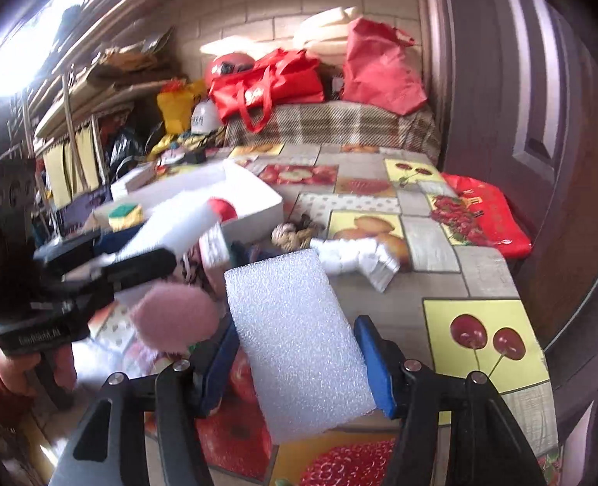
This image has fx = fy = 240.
The camera is separated from the spot at (x=317, y=398) by 81 mm.
The spot at (x=412, y=93) appears at a camera distance of 524 mm.
Of the spot at (x=173, y=257) and the spot at (x=500, y=221), the lower depth value goes to the spot at (x=173, y=257).
